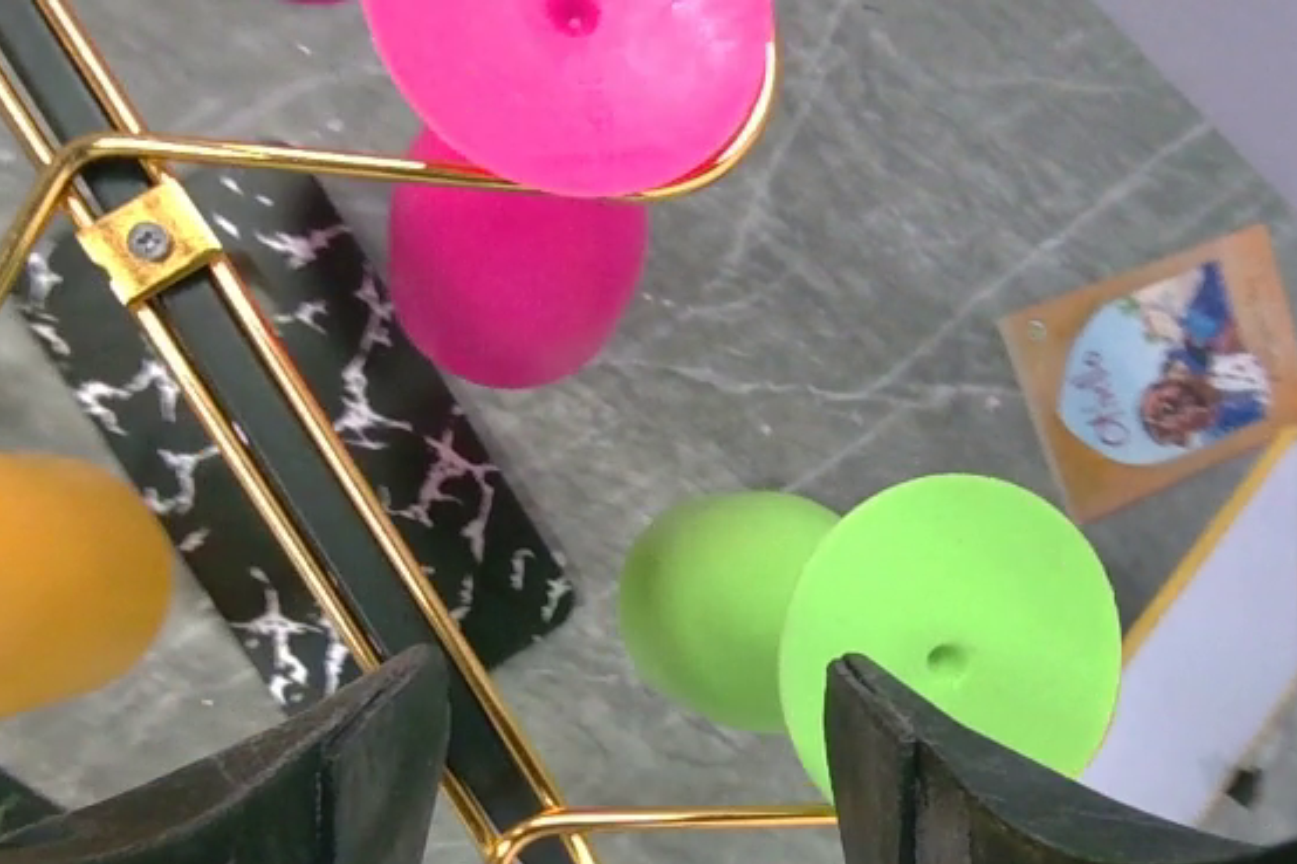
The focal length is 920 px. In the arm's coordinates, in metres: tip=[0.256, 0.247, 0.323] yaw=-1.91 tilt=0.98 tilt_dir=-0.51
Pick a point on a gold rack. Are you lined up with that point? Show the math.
Gold rack: pixel (57, 193)
Going straight down, the gripper lands at: (504, 634)
Offset right in the picture ≈ -0.101 m
Offset up in the picture ≈ 0.081 m
Picture right, in the arm's axes = (cos(yaw), sin(yaw)) = (cos(-1.91), sin(-1.91)) = (-0.333, -0.943)
Picture up, in the arm's axes = (-sin(yaw), cos(yaw)) = (0.943, -0.333)
Move = offset right × picture right + offset up × picture up = -0.101 × (-0.333, -0.943) + 0.081 × (0.943, -0.333) = (0.110, 0.068) m
Goal = tip + move = (0.256, 0.247) + (0.110, 0.068) = (0.366, 0.315) m
Length of the move = √(0.110² + 0.068²) = 0.129 m
Lined up (within 0.02 m)? 0.129 ≥ 0.02, so no
